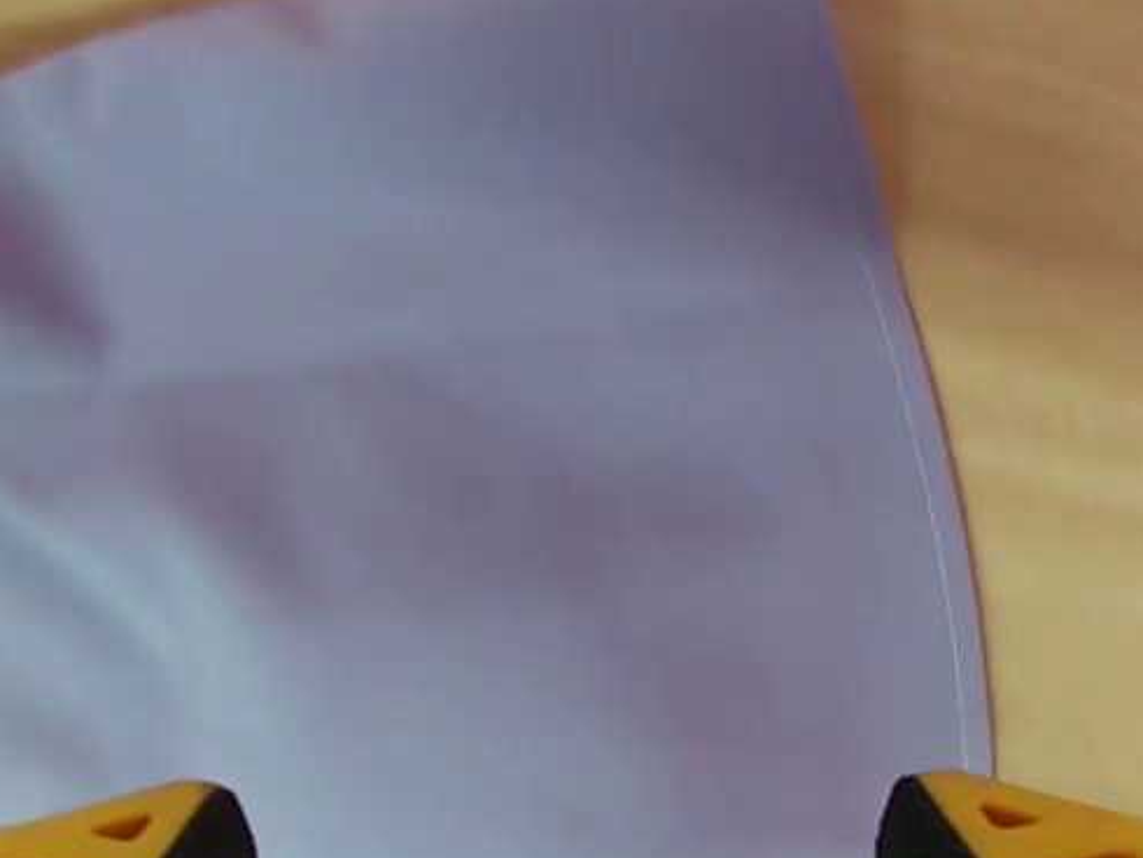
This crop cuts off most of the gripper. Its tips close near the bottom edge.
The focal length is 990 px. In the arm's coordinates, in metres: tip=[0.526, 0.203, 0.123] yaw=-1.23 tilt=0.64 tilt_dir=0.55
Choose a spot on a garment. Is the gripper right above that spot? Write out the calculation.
Garment: at (402, 434)
Going straight down, the gripper lands at: (647, 664)
Gap right in the picture ≈ -0.052 m
Gap up in the picture ≈ 0.049 m
Picture right, in the arm's axes = (cos(yaw), sin(yaw)) = (cos(-1.23), sin(-1.23)) = (0.334, -0.942)
Picture up, in the arm's axes = (-sin(yaw), cos(yaw)) = (0.942, 0.334)
Move = gap right × picture right + gap up × picture up = -0.052 × (0.334, -0.942) + 0.049 × (0.942, 0.334) = (0.029, 0.065) m
New position = tip + move = (0.526, 0.203) + (0.029, 0.065) = (0.555, 0.268) m
Distance to move = √(0.029² + 0.065²) = 0.071 m
Lined up (within 0.02 m)? 0.071 ≥ 0.02, so no
